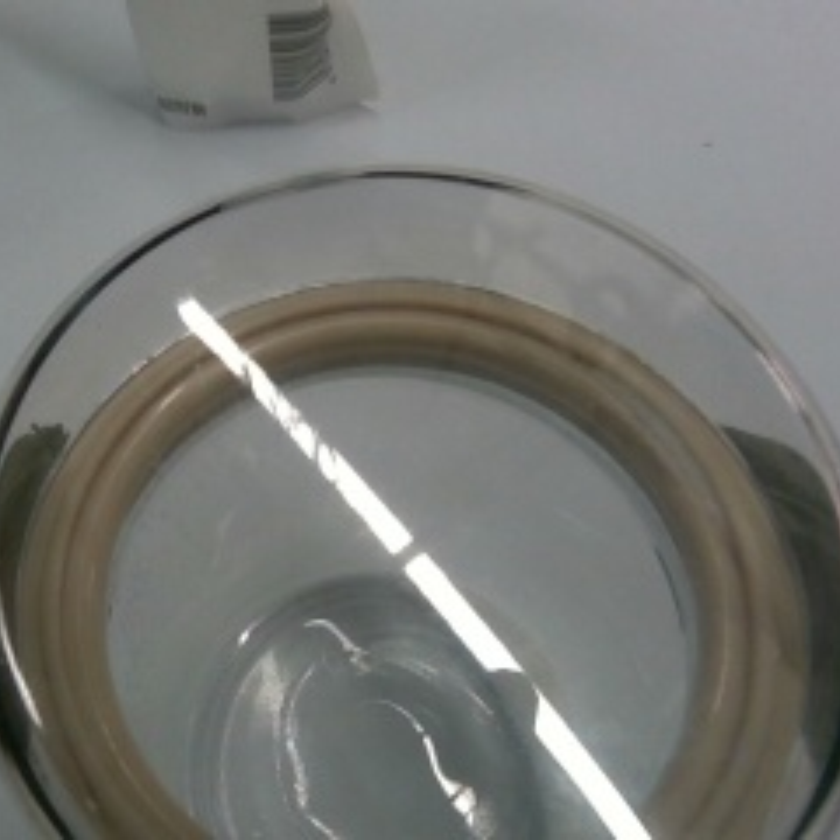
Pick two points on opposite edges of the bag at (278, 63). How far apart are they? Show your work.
Physical size ≈ 7.7 cm
Endpoints: (145, 63), (369, 63)
Size in the image = 369 − 145 = 224 px
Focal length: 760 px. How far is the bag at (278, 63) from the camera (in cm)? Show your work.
Distance = focal length × physical size / size in the image = 760 × 7.7 / 224 = 26.1 cm
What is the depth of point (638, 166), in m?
0.252
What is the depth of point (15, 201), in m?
0.260
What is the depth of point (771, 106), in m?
0.267
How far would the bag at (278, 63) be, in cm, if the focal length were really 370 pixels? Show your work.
Distance = focal length × physical size / size in the image = 370 × 7.7 / 224 = 12.7 cm
